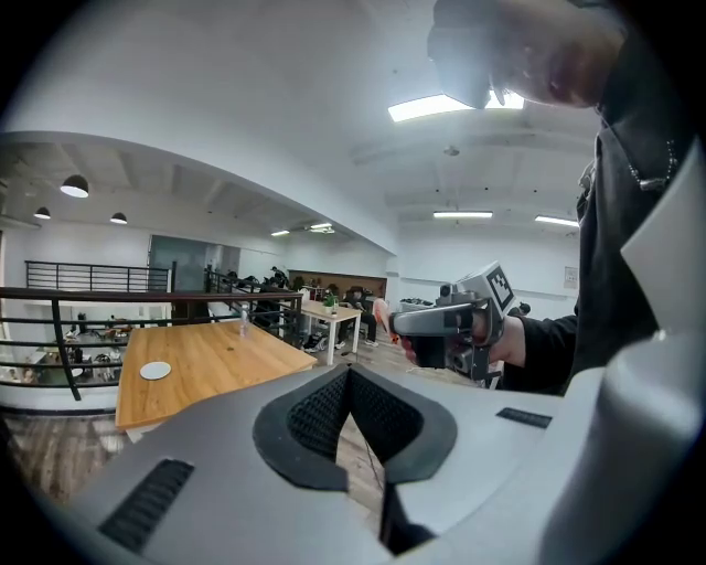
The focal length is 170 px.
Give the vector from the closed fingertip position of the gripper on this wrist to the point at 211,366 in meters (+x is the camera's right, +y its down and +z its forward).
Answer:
(-0.697, 0.353, 0.513)

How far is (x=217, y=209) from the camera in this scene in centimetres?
458.8

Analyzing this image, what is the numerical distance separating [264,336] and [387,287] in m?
4.052

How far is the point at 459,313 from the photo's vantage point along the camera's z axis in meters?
0.167

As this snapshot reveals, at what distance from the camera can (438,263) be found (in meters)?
4.034

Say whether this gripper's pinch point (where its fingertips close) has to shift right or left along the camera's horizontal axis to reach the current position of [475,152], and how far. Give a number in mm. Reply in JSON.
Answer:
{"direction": "right", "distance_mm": 1813}

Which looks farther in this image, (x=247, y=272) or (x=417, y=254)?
(x=247, y=272)

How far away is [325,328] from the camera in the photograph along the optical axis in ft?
11.689

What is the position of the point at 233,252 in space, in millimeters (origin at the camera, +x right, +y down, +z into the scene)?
(-4553, -1227, 5565)

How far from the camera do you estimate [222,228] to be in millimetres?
4887

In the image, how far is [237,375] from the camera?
0.636 m

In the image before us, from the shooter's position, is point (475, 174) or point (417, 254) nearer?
point (475, 174)

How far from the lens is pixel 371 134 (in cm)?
190.5

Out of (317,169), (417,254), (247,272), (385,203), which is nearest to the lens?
(317,169)

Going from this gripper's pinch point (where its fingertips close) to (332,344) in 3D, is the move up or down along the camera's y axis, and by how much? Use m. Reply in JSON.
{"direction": "down", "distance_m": 0.697}

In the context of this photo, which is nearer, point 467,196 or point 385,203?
point 467,196

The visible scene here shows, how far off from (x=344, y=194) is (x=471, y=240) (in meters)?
3.348

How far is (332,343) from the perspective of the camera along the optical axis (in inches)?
77.99

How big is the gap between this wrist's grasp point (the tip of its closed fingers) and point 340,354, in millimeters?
2533

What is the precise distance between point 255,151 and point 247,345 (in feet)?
5.665

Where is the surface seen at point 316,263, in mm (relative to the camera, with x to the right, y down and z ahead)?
(-1368, -792, 6206)

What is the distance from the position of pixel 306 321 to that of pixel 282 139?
9.158 feet

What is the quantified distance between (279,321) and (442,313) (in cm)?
289.8

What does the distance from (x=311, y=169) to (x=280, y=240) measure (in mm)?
5315

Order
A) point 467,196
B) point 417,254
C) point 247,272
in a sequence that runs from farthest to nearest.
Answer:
point 247,272
point 417,254
point 467,196

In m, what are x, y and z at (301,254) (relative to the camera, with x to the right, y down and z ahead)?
(-2.038, -1.202, 6.528)

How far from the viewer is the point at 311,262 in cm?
631.8
